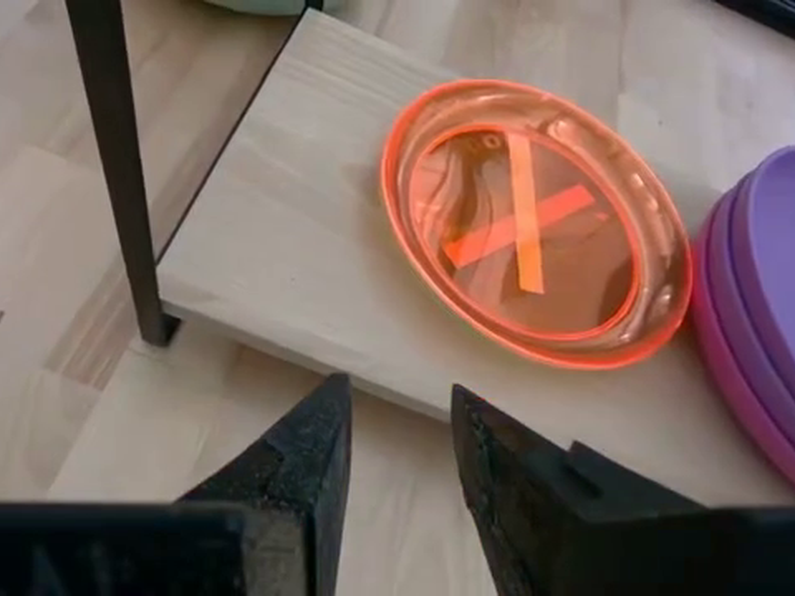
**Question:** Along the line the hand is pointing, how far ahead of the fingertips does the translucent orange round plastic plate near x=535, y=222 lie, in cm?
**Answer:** about 15.9 cm

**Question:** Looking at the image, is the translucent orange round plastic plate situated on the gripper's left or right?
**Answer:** right

